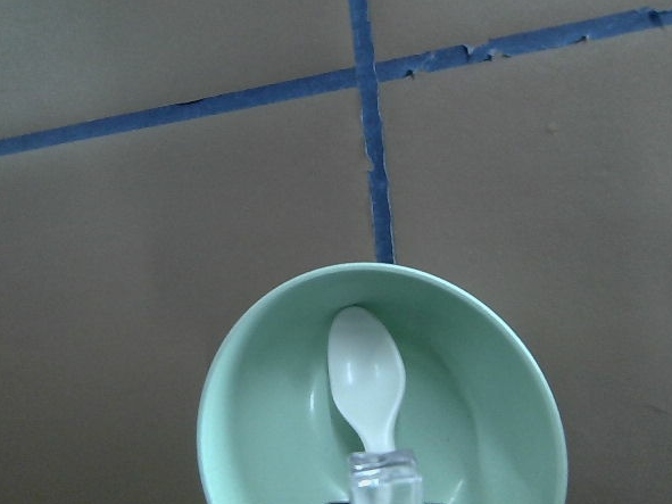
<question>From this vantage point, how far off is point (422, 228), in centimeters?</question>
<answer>24.7</answer>
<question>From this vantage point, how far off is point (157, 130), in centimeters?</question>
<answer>28.7</answer>
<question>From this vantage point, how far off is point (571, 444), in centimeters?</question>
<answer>22.7</answer>
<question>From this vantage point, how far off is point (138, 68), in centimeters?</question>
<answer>29.2</answer>
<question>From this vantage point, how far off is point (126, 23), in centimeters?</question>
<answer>29.5</answer>
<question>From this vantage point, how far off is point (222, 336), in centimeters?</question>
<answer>27.1</answer>
